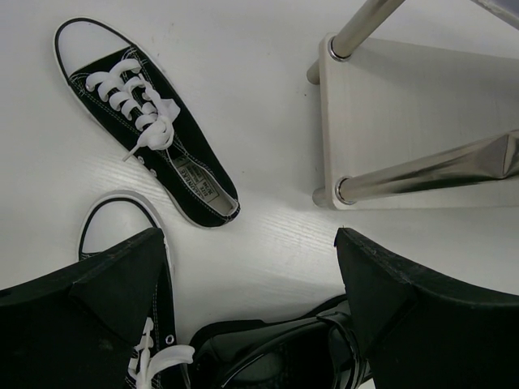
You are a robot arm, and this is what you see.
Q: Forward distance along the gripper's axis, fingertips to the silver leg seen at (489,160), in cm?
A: Looks like 4.7 cm.
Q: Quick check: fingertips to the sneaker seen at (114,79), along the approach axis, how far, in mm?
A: Around 192 mm forward.
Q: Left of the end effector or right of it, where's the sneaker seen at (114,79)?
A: Hmm, left.
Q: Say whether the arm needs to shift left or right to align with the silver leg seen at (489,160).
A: The answer is right.
